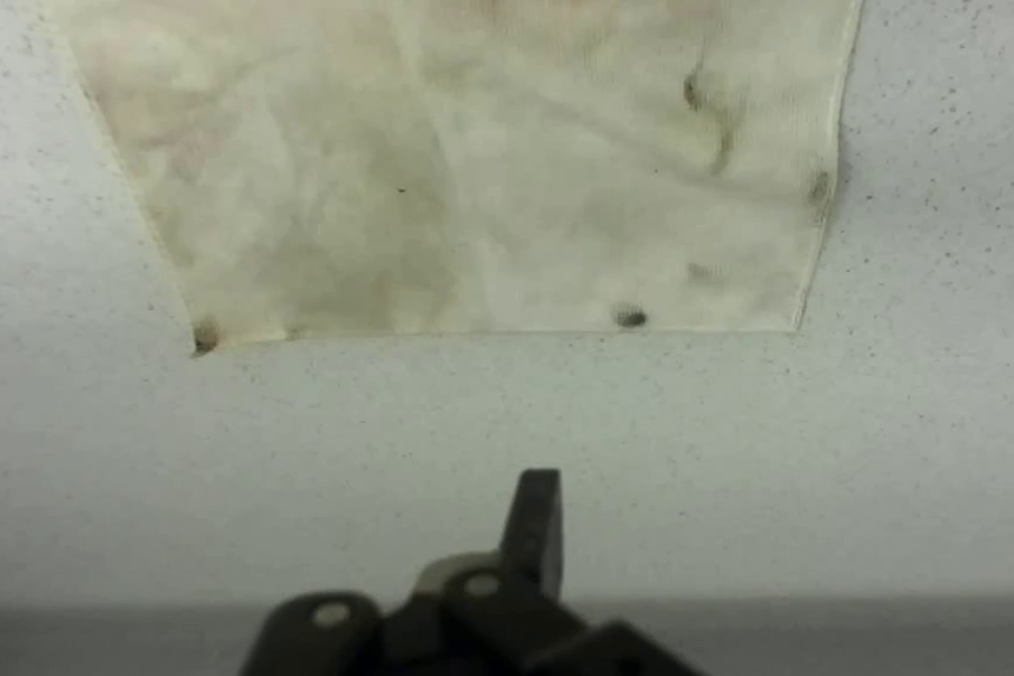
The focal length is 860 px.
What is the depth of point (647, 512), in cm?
54.5
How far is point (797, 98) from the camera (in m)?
0.332
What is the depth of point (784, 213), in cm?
37.4
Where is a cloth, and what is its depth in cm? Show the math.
Location: (444, 145)
Endpoints: (119, 156), (836, 156)
Apparent size = 836 - 119 = 717 px
Physical size ~ 29.8 cm
Distance = focal length * physical size / apparent size = 860 * 29.8 / 717 = 35.7 cm
